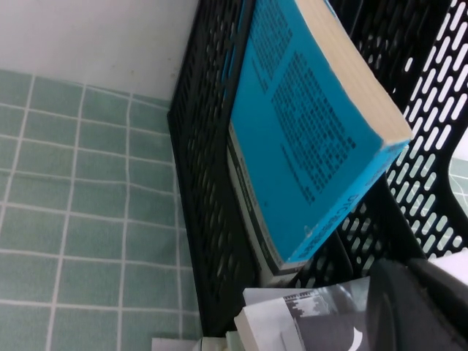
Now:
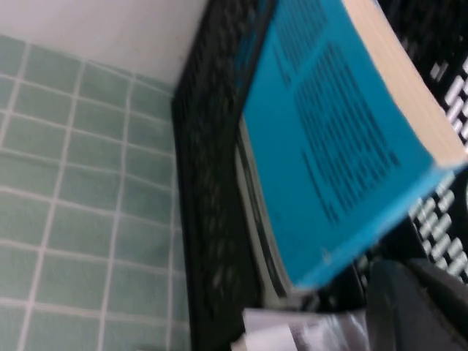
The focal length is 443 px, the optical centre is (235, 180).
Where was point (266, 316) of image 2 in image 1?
[263, 291]
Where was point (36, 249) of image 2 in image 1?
[56, 257]
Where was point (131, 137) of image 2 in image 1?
[133, 151]
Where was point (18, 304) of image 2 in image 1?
[43, 306]
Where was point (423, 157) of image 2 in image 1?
[373, 139]
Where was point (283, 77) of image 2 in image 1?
[261, 84]
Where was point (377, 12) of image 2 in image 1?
[333, 23]
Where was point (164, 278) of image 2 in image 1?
[173, 275]
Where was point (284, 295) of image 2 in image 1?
[278, 272]
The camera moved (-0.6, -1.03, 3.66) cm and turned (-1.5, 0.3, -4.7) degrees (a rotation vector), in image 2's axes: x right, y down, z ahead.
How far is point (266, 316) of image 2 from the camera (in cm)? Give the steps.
In image 1: (263, 291)
Lens distortion: small
Without the rotation = (263, 291) rotated by (1.5, -0.3, 4.7) degrees = (252, 281)
Disparity in y = 281 - 316 = -35 px
Pixels from centre = 281 - 180 = 101 px
Depth = (focal length * move down - pixels from centre * move ahead) / disparity = (443 * (-1.03) - 101 * 3.66) / (-35) = (-456.29 - 369.66) / (-35) = -825.95 / (-35) = 23.6 cm
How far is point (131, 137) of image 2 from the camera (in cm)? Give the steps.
In image 1: (133, 151)
Lens distortion: small
Without the rotation = (133, 151) rotated by (1.5, -0.3, 4.7) degrees = (134, 131)
Disparity in y = 131 - 137 = -6 px, too small to triangulate
Depth ~ 42.5 cm
